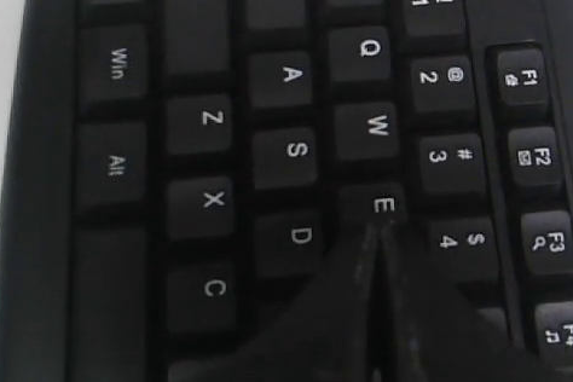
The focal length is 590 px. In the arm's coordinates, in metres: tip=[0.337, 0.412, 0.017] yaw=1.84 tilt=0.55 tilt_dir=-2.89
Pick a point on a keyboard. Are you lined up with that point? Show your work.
Keyboard: pixel (248, 82)
Spot straight below the gripper: (376, 295)
Offset right in the picture ≈ -0.031 m
Offset up in the picture ≈ 0.047 m
Picture right, in the arm's axes = (cos(yaw), sin(yaw)) = (cos(1.84), sin(1.84)) = (-0.266, 0.964)
Picture up, in the arm's axes = (-sin(yaw), cos(yaw)) = (-0.964, -0.266)
Move = offset right × picture right + offset up × picture up = -0.031 × (-0.266, 0.964) + 0.047 × (-0.964, -0.266) = (-0.037, -0.042) m
Goal = tip + move = (0.337, 0.412) + (-0.037, -0.042) = (0.300, 0.370) m
Distance to move = √((-0.037)² + (-0.042)²) = 0.056 m
Lined up (within 0.02 m)? 0.056 ≥ 0.02, so no
